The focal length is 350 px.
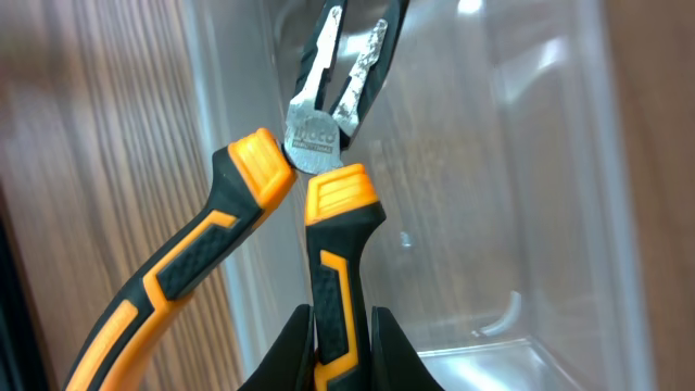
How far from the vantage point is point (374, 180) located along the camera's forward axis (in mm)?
260

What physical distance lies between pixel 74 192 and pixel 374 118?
256 mm

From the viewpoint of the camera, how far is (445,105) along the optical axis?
9.91 inches

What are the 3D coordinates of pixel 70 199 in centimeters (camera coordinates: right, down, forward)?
(-23.0, 0.4, 29.3)

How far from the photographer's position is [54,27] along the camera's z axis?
28.9 cm

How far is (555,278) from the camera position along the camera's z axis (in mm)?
247

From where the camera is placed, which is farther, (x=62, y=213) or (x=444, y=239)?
(x=62, y=213)

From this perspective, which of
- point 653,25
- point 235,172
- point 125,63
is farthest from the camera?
point 125,63

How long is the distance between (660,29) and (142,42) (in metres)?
0.375

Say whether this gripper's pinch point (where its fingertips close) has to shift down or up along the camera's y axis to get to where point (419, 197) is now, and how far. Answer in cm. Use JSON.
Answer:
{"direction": "up", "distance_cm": 3.3}

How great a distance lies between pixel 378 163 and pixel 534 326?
162 millimetres

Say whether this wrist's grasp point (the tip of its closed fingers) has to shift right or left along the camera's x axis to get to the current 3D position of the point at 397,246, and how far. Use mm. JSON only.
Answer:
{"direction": "right", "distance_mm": 40}

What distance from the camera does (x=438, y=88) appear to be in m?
0.252

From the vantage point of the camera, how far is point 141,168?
0.283 metres

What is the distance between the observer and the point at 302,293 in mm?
271

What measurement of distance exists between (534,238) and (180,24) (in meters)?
0.312

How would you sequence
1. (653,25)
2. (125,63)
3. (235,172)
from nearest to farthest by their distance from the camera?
(235,172) → (653,25) → (125,63)

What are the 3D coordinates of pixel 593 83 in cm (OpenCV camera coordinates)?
(17.1, -7.6, 23.9)

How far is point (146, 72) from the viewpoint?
0.280 m

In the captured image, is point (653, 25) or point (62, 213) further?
point (62, 213)

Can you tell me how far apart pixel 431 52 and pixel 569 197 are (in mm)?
140

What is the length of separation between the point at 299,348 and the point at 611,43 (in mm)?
286

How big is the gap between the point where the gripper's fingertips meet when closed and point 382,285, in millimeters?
173

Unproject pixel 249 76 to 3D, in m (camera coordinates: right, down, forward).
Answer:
(-0.073, -0.090, 0.269)

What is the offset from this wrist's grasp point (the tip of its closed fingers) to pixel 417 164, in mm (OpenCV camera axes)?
(53, -56, 161)

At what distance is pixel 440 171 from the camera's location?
25.4cm

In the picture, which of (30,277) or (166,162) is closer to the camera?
(166,162)
